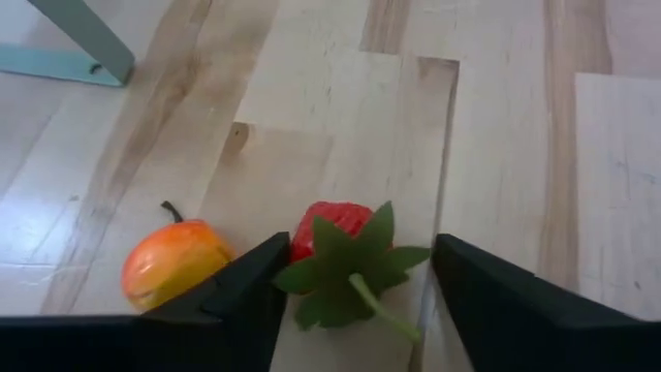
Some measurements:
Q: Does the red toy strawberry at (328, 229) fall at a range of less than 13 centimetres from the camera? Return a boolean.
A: True
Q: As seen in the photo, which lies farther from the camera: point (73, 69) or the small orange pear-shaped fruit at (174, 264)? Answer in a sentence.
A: Seen from the camera, of point (73, 69) and the small orange pear-shaped fruit at (174, 264) the further one is point (73, 69).
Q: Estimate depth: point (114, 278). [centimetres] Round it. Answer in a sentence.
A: From where the picture was taken, point (114, 278) is about 12 centimetres away.
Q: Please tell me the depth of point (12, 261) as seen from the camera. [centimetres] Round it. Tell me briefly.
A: The camera is separated from point (12, 261) by 13 centimetres.
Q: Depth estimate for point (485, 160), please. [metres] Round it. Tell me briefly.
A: The camera sees point (485, 160) at a depth of 0.12 metres.
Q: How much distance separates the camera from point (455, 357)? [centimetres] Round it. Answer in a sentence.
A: From the viewpoint of this photo, point (455, 357) is 10 centimetres away.
